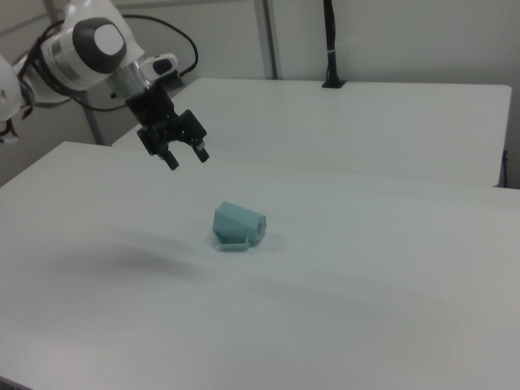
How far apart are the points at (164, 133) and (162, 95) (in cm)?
7.7
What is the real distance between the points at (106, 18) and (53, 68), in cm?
13.0
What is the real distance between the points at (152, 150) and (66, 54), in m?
0.28
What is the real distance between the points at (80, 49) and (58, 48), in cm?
4.1
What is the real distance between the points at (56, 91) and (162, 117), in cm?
19.3
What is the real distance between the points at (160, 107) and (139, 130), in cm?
9.8
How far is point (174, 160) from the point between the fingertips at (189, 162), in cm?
4.5
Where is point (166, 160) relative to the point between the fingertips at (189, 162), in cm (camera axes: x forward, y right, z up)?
1.2, -4.8, 0.6
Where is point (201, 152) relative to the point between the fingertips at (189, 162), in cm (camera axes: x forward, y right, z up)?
-4.6, 2.8, 1.7
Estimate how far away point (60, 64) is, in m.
0.78
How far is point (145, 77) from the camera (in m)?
0.88
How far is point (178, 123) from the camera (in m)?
0.94
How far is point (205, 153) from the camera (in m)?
0.95
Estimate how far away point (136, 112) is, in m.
0.91
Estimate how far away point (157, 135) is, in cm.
95.5
